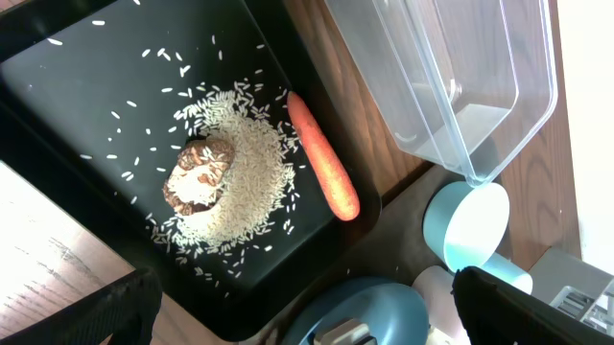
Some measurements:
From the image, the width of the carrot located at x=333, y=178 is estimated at 2.2cm.
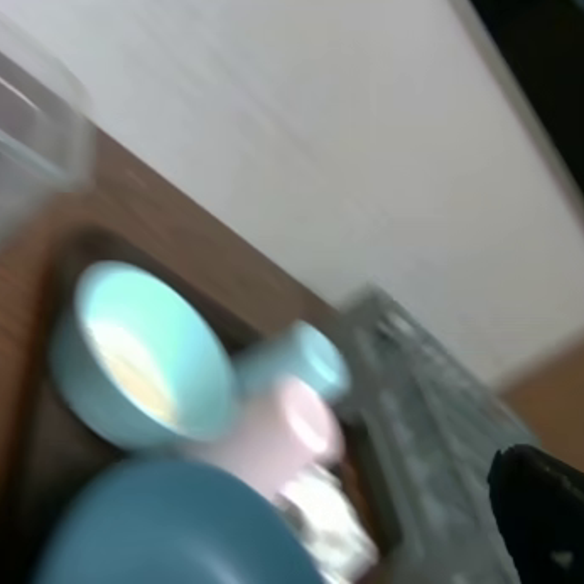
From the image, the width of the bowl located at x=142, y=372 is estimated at 11.9cm.
